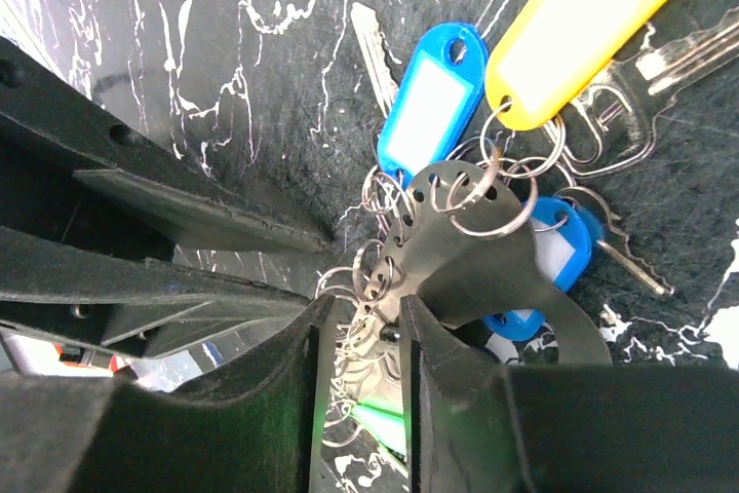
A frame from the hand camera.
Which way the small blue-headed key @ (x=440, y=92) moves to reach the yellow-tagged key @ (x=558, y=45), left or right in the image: right.
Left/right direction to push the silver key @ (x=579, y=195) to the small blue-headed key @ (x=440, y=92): left.
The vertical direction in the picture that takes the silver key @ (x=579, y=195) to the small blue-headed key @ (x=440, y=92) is up.
